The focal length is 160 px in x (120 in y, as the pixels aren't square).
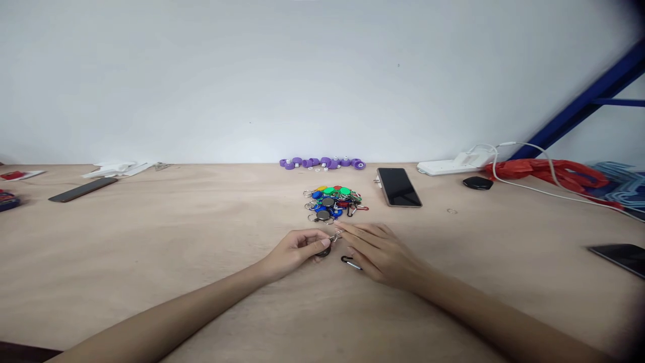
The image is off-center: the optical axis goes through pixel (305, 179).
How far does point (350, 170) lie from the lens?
571 millimetres

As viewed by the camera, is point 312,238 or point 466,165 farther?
point 466,165

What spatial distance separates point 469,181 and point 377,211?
0.33m

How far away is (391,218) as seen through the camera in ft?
1.18

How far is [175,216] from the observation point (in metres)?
0.40

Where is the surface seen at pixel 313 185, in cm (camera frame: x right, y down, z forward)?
(2.5, 2.4, 48.6)

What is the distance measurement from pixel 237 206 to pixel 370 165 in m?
0.49

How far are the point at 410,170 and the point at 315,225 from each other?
439 millimetres

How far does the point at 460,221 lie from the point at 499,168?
0.916 feet

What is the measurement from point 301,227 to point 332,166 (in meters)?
0.31

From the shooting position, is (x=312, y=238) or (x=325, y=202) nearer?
(x=312, y=238)

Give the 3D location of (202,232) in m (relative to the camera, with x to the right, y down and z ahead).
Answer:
(-0.232, 0.157, 0.352)

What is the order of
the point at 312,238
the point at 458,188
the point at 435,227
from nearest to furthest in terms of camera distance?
the point at 312,238 < the point at 435,227 < the point at 458,188

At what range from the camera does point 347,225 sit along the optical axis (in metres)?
0.27

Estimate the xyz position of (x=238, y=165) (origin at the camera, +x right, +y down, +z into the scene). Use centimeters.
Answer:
(-28.9, -8.4, 67.3)

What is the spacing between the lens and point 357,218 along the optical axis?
0.36 m

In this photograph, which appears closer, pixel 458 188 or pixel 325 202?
pixel 325 202

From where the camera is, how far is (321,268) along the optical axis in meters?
0.27

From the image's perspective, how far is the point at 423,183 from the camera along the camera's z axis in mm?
470

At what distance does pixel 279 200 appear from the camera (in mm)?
433

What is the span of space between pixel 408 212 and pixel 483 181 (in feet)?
0.93

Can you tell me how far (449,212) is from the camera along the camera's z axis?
370 mm

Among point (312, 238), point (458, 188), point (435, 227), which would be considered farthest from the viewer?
point (458, 188)
